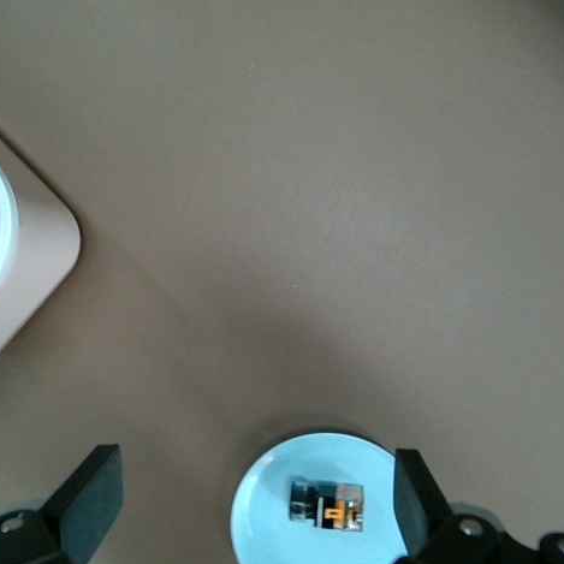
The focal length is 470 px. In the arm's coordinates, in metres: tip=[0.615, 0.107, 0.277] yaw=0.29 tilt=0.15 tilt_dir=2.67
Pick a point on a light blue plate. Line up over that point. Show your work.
Light blue plate: pixel (278, 546)
Where the gripper would land: (310, 348)
Offset right in the picture ≈ -0.035 m
Offset up in the picture ≈ -0.193 m
Picture right, in the arm's axes = (cos(yaw), sin(yaw)) = (cos(0.29), sin(0.29)) = (0.958, 0.286)
Picture up, in the arm's axes = (-sin(yaw), cos(yaw)) = (-0.286, 0.958)
Move = offset right × picture right + offset up × picture up = -0.035 × (0.958, 0.286) + (-0.193) × (-0.286, 0.958) = (0.022, -0.195) m
New position = tip + move = (0.615, 0.107) + (0.022, -0.195) = (0.637, -0.088) m
Length of the move = √(0.022² + (-0.195)²) = 0.196 m
Lined up before the move (within 0.02 m)? 0.196 ≥ 0.02, so no
